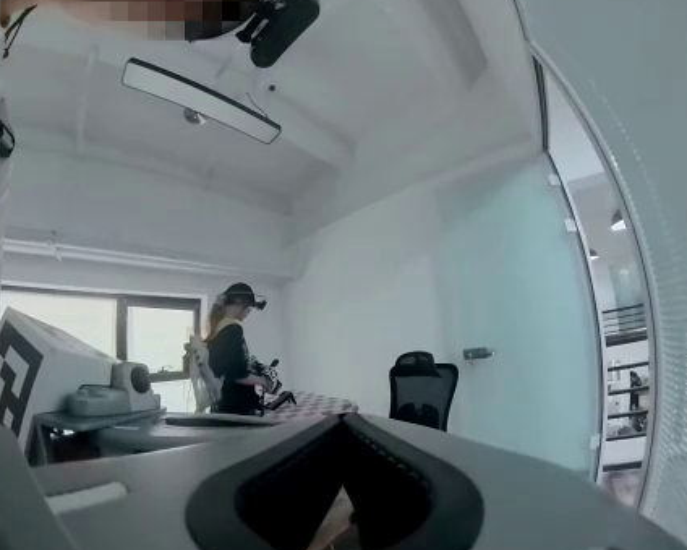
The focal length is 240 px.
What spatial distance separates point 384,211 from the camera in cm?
240.6

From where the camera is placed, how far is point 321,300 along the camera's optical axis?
9.051 ft

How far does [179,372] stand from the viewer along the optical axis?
2.353m

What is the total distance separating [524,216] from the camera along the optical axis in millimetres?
1545

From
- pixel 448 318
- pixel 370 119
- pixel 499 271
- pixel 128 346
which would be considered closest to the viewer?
pixel 499 271

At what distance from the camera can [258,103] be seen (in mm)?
2029

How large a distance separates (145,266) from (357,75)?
2.849m

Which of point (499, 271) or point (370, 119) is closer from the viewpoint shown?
point (499, 271)

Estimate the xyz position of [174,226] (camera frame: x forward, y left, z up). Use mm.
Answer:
(2258, 1782, 536)

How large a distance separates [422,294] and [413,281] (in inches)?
5.58

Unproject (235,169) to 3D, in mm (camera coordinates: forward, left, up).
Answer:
(2778, 1334, 1323)

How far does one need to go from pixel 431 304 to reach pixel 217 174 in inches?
113.82

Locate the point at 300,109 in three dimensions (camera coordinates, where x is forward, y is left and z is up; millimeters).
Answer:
(2341, 461, 1782)

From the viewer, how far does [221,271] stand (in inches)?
99.96

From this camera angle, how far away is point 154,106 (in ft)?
5.715

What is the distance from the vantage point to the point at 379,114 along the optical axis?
8.297ft

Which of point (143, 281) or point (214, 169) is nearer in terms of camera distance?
point (143, 281)

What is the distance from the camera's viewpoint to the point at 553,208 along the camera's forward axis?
141.0cm

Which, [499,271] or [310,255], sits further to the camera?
[310,255]

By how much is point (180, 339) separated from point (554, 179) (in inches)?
155.08

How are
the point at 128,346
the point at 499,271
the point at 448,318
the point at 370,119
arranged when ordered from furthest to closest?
the point at 370,119 > the point at 128,346 > the point at 448,318 > the point at 499,271

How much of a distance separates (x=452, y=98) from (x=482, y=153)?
2.774 ft

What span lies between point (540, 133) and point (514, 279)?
1.149m
